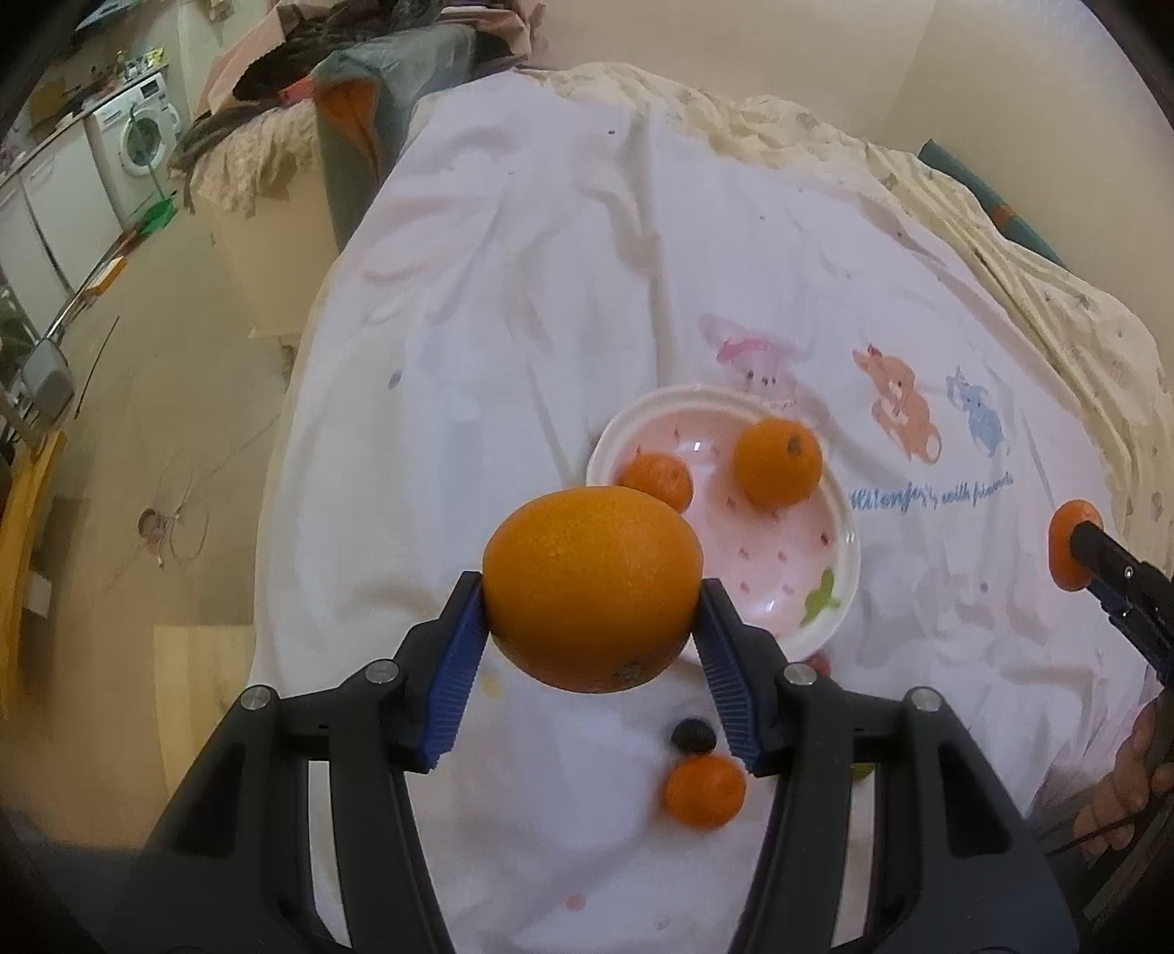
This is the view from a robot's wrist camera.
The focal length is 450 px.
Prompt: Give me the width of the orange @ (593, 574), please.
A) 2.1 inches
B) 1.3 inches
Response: A)

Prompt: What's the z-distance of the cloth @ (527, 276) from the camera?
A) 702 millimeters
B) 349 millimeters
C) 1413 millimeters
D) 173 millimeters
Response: B)

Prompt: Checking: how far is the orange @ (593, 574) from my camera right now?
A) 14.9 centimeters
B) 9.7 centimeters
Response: B)

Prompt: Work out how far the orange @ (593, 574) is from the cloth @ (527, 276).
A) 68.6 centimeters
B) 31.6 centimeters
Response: B)

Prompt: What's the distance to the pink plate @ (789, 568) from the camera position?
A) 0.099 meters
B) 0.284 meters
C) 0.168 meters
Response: B)

